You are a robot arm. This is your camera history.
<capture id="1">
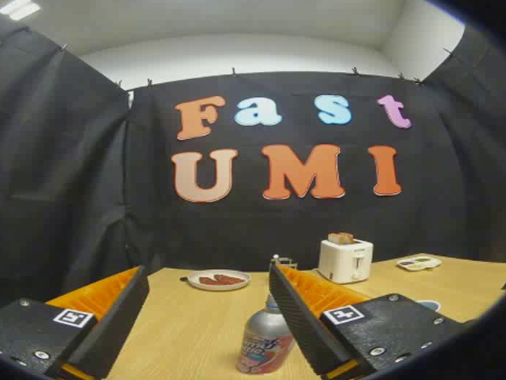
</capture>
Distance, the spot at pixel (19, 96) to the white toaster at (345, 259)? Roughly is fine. About 114 centimeters
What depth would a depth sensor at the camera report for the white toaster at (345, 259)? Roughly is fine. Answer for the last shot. About 62 centimeters
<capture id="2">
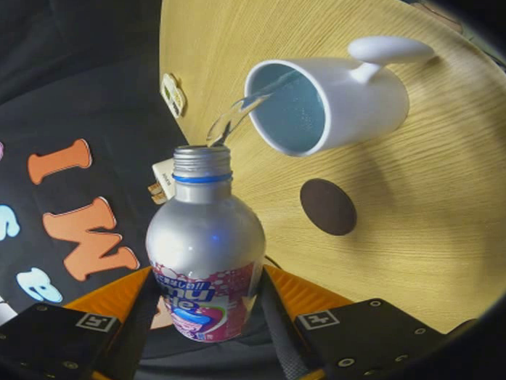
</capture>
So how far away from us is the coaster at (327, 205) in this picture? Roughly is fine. About 24 centimeters
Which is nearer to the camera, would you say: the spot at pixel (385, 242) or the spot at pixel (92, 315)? The spot at pixel (92, 315)
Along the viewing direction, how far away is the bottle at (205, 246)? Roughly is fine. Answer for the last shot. About 10 centimeters
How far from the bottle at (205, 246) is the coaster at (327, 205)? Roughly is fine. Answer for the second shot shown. About 17 centimeters
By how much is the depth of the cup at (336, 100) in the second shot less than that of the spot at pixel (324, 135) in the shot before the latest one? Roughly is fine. 83 centimeters
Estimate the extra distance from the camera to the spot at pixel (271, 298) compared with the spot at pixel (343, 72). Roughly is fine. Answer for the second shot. About 2 centimeters
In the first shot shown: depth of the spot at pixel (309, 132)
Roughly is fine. About 92 centimeters
